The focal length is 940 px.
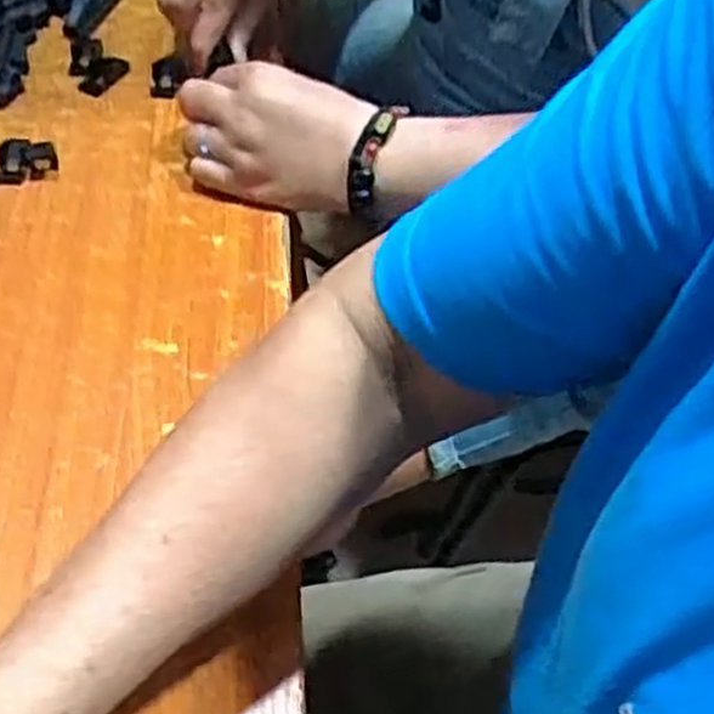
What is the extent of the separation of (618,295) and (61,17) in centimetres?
58.6

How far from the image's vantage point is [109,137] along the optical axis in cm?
64.1

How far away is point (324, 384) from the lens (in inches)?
13.58

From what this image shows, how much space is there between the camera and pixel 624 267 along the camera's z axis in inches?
11.07

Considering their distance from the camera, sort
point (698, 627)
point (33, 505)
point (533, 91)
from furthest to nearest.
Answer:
point (533, 91) → point (33, 505) → point (698, 627)

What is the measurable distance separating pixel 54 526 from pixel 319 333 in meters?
0.176

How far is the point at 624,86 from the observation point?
0.278 metres

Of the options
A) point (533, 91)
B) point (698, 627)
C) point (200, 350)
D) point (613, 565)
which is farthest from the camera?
point (533, 91)

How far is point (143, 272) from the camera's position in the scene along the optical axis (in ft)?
1.830

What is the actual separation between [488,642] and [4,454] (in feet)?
0.986

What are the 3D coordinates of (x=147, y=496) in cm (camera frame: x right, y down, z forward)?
(-7.6, 5.0, 33.0)

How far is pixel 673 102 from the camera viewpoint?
25.9 cm

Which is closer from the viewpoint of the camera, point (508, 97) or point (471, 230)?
point (471, 230)

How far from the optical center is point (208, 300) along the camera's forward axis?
0.544 meters

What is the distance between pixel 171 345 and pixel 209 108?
160 millimetres

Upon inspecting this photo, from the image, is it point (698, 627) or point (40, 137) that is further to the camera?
point (40, 137)

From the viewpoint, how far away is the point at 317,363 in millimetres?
348

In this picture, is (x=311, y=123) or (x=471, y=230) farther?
(x=311, y=123)

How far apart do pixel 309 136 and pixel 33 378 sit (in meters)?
0.221

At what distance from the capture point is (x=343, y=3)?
0.912 meters

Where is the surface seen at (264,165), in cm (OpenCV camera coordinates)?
(-5.7, -11.5, 58.1)

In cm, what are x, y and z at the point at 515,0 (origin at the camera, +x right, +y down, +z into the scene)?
(9.4, -21.3, 59.9)

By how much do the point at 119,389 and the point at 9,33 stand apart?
13.89 inches
